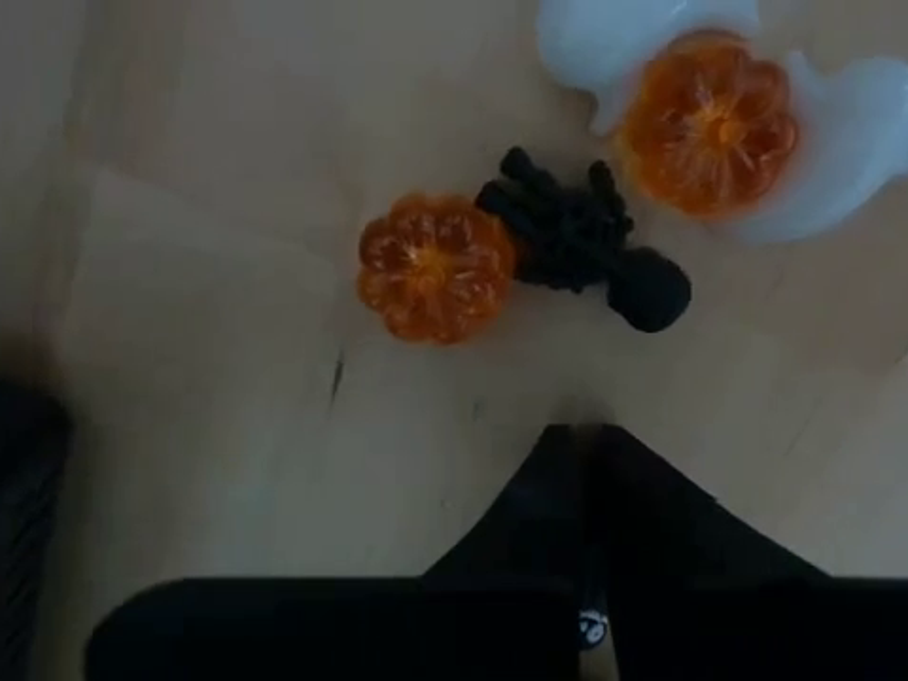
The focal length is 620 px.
Query: What distance is the black spider seen at x=576, y=233 from the camera at (inches)?
Result: 3.3 inches, roughly.
Query: Let's figure out how wide the orange pumpkin seen at x=436, y=267 is. Report lengths in inches.
Result: My estimate is 0.8 inches.
